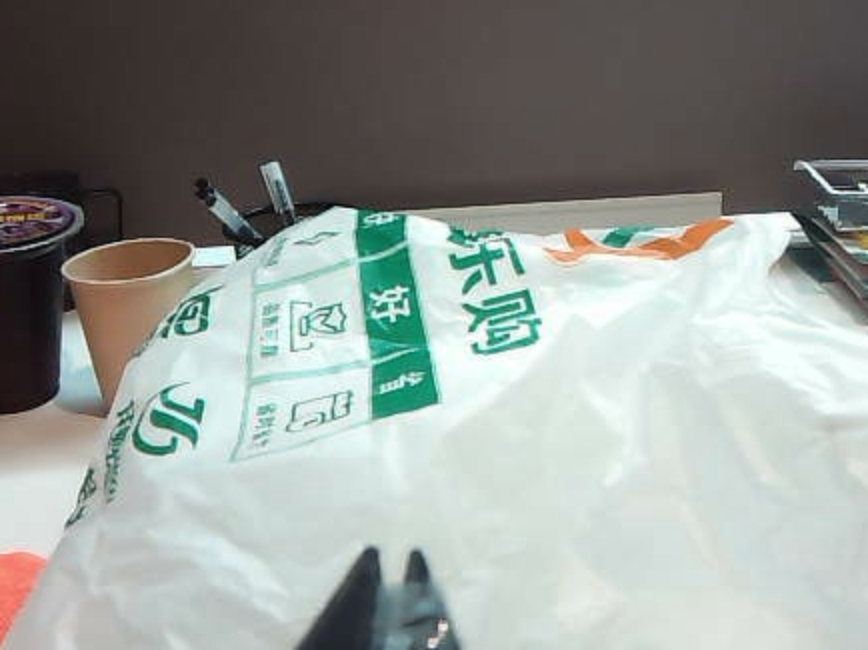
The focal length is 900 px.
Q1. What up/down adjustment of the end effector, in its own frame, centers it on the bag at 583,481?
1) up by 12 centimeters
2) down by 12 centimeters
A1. 2

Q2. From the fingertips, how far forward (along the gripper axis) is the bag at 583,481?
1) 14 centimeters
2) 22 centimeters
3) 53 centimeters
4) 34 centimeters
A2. 1

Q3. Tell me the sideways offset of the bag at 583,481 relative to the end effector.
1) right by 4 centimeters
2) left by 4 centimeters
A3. 1

